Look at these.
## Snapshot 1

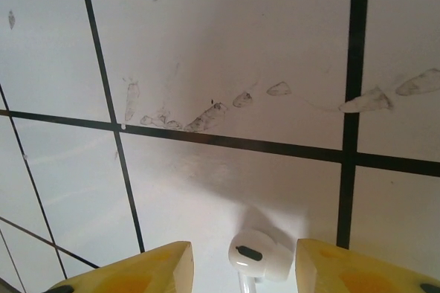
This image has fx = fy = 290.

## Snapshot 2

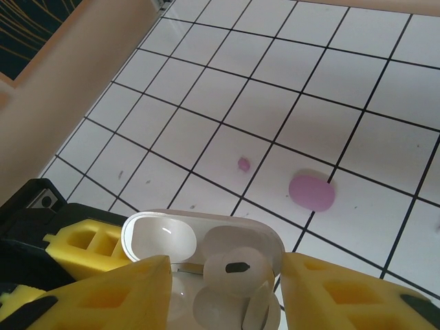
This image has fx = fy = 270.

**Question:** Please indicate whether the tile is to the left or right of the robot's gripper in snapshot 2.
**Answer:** right

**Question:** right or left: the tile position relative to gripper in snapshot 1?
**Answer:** left

